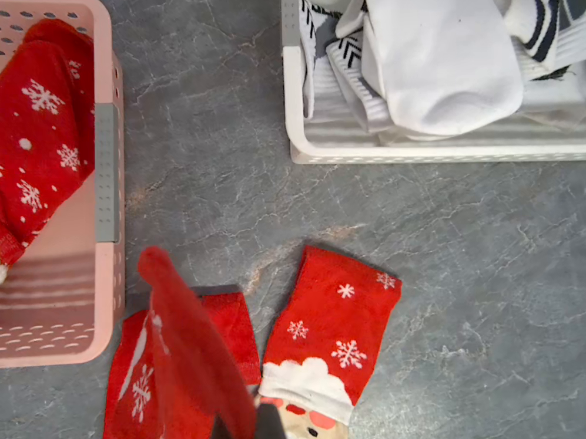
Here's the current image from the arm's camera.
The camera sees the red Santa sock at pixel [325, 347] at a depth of 318 mm.
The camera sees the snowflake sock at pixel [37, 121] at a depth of 241 mm.
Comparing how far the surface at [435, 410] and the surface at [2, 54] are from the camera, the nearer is the surface at [2, 54].
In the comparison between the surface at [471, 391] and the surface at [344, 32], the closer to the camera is the surface at [344, 32].
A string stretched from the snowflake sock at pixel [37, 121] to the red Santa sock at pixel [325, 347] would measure 260 mm.
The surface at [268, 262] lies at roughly 325 mm from the camera.
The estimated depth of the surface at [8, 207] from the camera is 262 mm.
